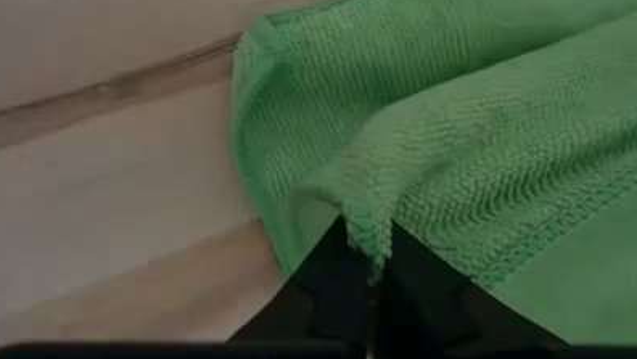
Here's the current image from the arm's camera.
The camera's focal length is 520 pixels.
Question: Range to the spot at column 103, row 213?
Answer: about 14.8 cm

Question: Range to the spot at column 428, row 319?
Answer: about 6.5 cm

Question: Range to the spot at column 584, row 264?
Answer: about 17.9 cm

